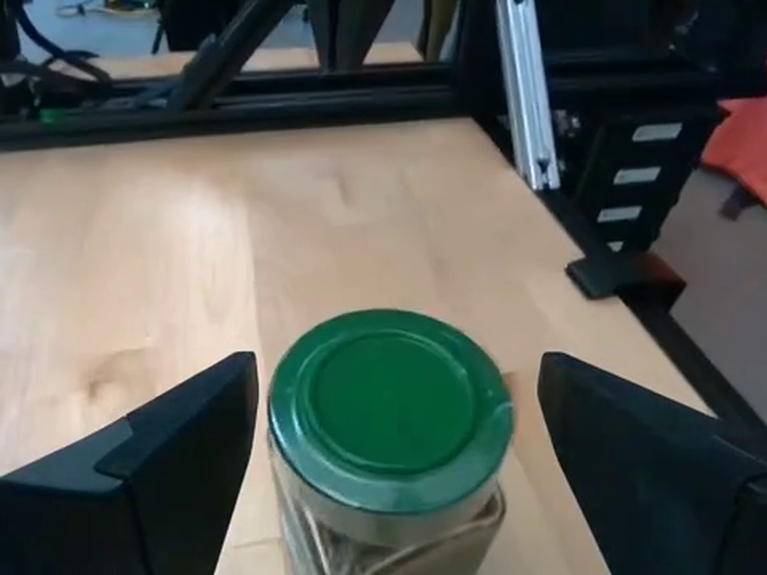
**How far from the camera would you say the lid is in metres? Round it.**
0.09

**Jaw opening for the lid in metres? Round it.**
0.04

